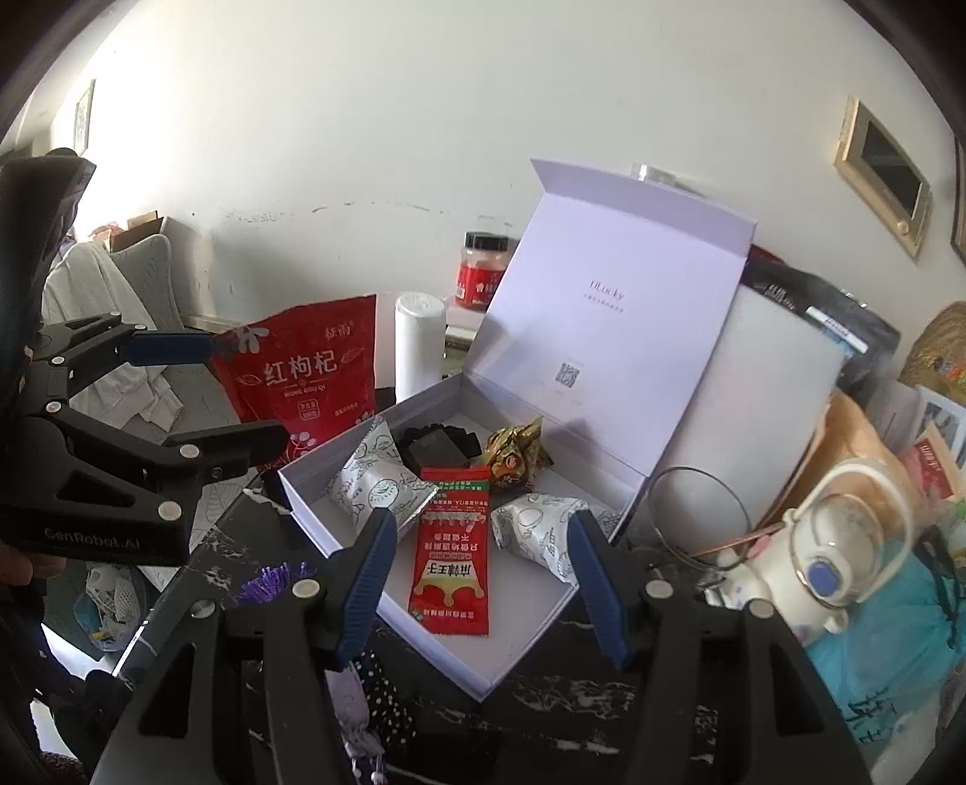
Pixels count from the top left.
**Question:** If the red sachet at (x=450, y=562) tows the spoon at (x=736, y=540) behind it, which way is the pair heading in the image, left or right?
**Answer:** Left

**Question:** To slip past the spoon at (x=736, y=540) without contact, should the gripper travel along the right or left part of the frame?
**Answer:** Left

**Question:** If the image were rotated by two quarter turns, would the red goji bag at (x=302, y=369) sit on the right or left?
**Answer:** Right

